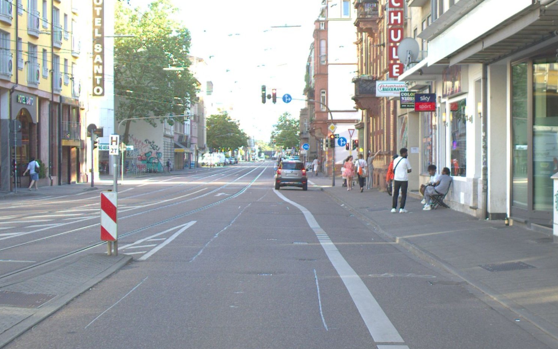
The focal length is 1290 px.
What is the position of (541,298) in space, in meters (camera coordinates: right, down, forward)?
(2.88, 1.35, 14.15)

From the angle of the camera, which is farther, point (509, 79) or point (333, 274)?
point (509, 79)

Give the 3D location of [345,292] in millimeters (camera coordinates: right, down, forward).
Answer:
(769, 1354, 14961)

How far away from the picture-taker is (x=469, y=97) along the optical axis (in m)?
35.2

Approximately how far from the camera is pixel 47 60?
228 ft

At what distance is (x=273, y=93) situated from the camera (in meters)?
78.1

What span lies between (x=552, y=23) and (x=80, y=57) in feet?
198

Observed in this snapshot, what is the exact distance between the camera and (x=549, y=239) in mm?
22341

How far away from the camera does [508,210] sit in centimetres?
3024

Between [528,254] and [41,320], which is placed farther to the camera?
[528,254]

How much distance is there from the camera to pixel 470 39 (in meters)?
25.4

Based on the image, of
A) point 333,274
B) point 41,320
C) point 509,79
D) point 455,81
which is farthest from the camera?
point 455,81

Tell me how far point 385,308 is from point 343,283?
8.49 feet

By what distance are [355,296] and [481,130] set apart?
763 inches

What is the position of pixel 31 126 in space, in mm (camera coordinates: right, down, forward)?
(-11863, -2287, 61885)

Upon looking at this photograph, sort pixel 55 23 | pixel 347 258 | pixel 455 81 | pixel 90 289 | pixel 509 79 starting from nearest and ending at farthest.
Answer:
pixel 90 289, pixel 347 258, pixel 509 79, pixel 455 81, pixel 55 23

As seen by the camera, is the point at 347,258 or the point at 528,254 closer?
the point at 528,254

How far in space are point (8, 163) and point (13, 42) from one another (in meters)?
11.3

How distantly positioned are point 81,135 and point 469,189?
4817 centimetres

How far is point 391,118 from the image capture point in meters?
63.7

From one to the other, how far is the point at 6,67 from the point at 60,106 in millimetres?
14366

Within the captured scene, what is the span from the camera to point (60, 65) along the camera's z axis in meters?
72.6

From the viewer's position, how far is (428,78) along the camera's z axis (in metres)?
40.3
